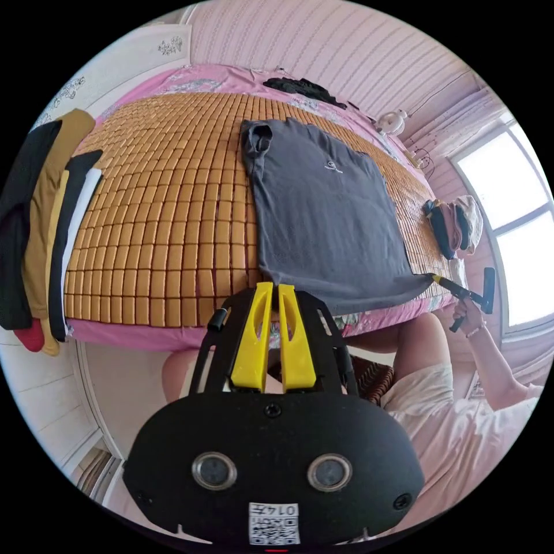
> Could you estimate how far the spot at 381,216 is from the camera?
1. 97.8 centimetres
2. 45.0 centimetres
2
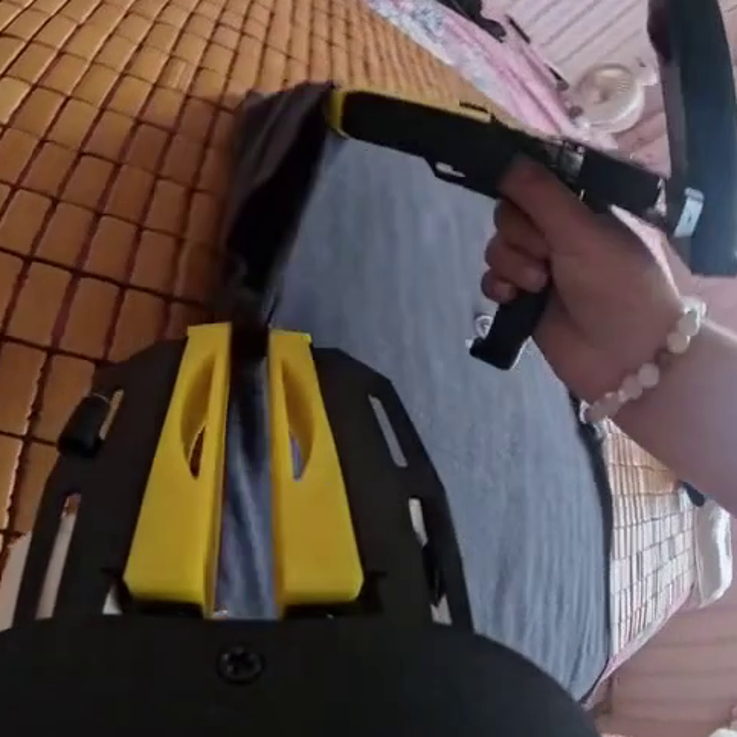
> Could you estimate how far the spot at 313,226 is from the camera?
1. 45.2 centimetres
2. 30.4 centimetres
2
